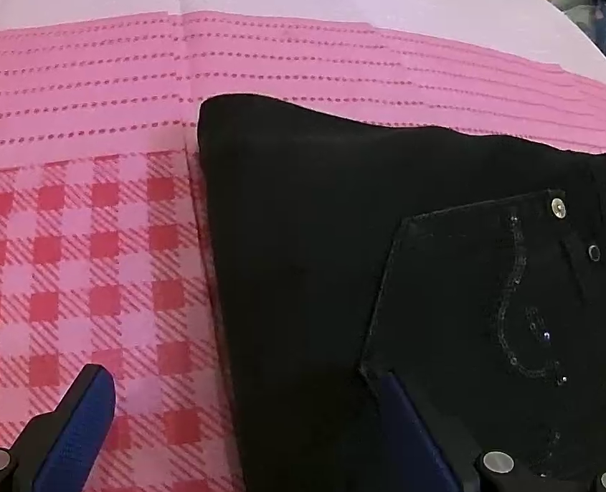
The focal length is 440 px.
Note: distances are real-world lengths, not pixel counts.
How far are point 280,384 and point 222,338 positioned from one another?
1.39 inches

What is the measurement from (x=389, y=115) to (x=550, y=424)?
192 millimetres

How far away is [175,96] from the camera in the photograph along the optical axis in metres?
0.223

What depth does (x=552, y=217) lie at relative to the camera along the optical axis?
0.189m

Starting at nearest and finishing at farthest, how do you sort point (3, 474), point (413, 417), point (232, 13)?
point (3, 474) → point (413, 417) → point (232, 13)

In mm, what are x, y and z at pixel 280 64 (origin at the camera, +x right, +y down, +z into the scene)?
(-12, -113, 260)

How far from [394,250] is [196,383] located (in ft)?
0.288

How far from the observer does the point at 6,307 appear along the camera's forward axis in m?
0.144

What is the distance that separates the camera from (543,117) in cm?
32.0

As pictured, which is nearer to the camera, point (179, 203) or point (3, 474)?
point (3, 474)

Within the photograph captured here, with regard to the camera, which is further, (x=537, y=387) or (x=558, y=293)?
(x=558, y=293)

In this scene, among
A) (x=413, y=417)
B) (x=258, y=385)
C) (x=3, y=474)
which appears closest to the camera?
(x=3, y=474)

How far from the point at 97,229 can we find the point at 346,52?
206mm

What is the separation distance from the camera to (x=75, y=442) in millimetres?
84

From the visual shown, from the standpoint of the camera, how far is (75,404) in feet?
0.293

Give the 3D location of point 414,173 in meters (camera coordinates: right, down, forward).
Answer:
(0.047, -0.030, 0.180)

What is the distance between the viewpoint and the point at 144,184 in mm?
190

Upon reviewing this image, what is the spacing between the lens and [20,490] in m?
0.060

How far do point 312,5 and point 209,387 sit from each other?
290 millimetres

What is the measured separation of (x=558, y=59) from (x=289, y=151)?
1.357 ft

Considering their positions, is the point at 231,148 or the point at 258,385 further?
the point at 231,148

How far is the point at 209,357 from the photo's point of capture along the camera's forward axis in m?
0.158

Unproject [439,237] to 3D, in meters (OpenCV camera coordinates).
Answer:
(0.054, -0.004, 0.170)
